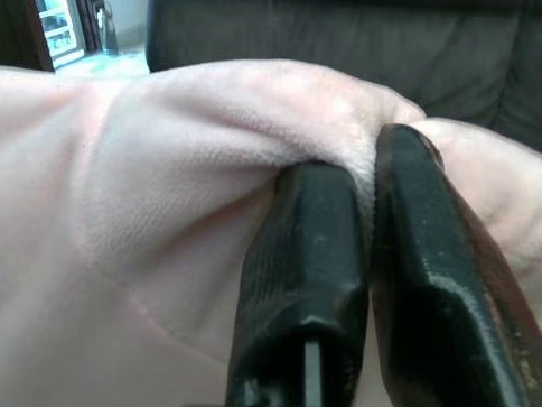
Okay, how far behind the spot at <526, 264> does the spot at <252, 29> sit in millimeters?
Answer:
about 712mm
Check whether the spot at <526, 83> lies at a greater depth than the spot at <255, 188>. (Y/N)
Answer:
Y
In the actual world, the spot at <394, 117> is how far from the spot at <526, 83> in millimeters?
Answer:
about 778mm
How far does the spot at <245, 74> lie from the point of view of this shot in millimeters?
Answer:
about 86mm
depth of the spot at <380, 90>
(in millimeters)
Answer:
about 92mm
Estimate depth: the spot at <394, 117>. (in millimeters)
Answer:
about 93mm
